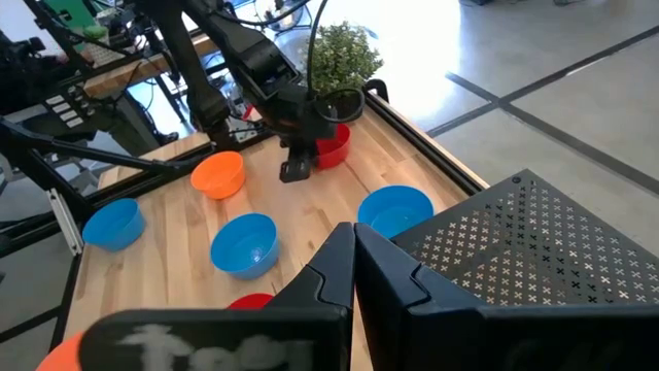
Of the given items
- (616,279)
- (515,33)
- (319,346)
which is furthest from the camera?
(515,33)

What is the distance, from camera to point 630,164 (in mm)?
1498

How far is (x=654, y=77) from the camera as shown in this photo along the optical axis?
1845mm

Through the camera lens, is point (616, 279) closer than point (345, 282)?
No

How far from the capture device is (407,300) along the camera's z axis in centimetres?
6.0

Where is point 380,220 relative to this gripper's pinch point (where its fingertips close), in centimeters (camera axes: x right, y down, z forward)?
(7.9, 4.1, 46.1)

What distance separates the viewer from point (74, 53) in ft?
5.010

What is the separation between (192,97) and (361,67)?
361 mm

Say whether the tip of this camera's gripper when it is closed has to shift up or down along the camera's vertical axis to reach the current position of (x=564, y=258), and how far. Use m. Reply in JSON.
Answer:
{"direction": "down", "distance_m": 0.051}

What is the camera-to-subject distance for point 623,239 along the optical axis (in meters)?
0.314

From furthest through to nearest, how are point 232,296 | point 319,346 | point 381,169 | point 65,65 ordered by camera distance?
point 65,65, point 381,169, point 232,296, point 319,346

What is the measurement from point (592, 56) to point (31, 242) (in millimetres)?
2914

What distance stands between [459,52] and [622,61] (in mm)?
1006

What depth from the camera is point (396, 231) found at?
549 millimetres

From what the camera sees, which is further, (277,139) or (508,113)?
(508,113)

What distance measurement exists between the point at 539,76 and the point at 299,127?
2.212m

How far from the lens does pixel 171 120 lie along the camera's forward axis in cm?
209.3

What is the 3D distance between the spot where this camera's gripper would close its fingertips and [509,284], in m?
0.269

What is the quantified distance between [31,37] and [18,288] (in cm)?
135.6

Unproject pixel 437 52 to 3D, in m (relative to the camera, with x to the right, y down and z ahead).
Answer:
(0.885, -1.077, 2.700)

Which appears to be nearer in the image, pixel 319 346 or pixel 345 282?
pixel 319 346

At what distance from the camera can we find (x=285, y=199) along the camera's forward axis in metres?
0.671

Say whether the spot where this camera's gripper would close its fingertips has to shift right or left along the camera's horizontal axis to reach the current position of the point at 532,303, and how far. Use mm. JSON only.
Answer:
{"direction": "right", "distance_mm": 172}

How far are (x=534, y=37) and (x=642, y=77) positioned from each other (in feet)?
2.679

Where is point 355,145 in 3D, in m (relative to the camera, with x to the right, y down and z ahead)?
(0.061, -0.086, 0.735)

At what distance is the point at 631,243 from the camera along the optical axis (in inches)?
12.19

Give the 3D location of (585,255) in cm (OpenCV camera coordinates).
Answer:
(24.4, 6.6, 31.3)
